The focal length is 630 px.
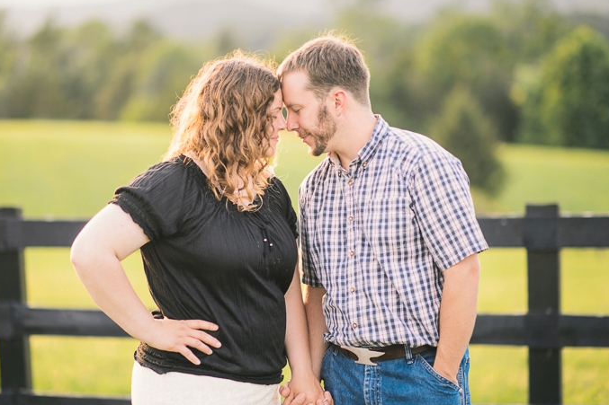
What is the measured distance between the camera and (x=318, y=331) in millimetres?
2674

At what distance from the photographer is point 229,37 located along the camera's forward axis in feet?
248

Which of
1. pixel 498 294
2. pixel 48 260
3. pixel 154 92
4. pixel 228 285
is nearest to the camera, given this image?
pixel 228 285

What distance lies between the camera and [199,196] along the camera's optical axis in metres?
2.27

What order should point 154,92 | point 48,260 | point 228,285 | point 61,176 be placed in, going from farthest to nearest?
point 154,92 → point 61,176 → point 48,260 → point 228,285

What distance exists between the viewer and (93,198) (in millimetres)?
28224

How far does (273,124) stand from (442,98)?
5777cm

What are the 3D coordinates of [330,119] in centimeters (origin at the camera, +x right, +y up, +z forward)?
(10, 32, 241)

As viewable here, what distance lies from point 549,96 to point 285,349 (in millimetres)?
57190

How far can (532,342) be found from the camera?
11.6 ft

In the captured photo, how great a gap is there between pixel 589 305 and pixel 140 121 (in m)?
64.2

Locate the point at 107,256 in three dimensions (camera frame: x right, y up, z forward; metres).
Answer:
(-0.67, -0.18, 2.11)

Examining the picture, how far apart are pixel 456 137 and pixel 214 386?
110 ft

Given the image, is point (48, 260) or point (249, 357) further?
point (48, 260)

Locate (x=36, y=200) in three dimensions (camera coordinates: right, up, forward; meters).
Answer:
(-12.20, 0.08, 28.02)

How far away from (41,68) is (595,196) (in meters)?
57.1

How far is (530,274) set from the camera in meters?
3.56

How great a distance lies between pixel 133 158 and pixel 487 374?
1206 inches

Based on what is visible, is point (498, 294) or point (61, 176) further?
point (61, 176)

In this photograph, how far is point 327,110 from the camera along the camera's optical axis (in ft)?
7.89

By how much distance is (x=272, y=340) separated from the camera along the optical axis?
242 centimetres

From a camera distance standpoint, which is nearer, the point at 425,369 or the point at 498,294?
the point at 425,369

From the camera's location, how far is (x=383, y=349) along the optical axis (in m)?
2.41
